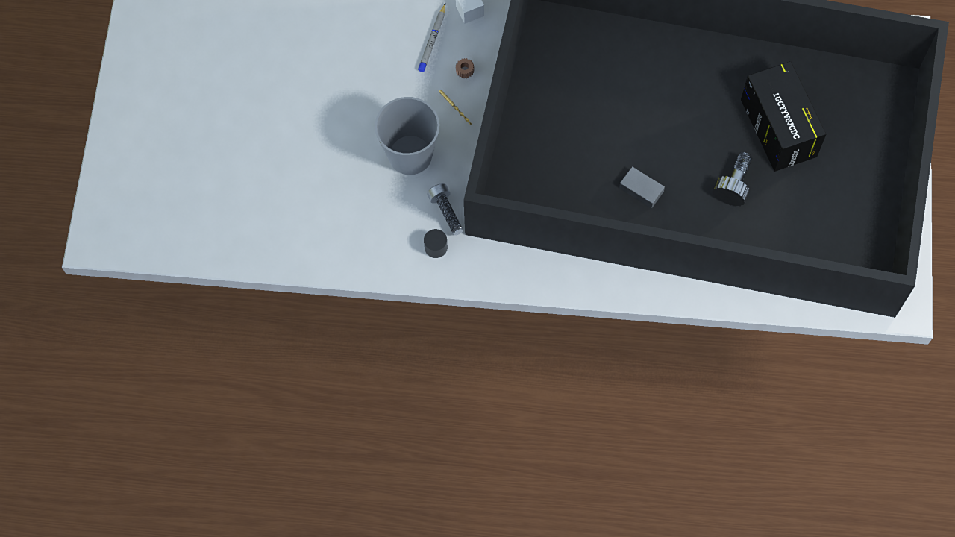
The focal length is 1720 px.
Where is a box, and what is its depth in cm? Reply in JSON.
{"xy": [783, 116], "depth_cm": 237.3}
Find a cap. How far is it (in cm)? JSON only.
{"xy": [436, 243], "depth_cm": 236.3}
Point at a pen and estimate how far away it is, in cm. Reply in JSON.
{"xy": [432, 39], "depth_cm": 250.1}
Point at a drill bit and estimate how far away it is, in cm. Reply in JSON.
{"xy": [453, 105], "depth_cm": 246.7}
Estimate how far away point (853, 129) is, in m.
2.448
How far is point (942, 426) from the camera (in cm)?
313.4
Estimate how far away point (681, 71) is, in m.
2.485
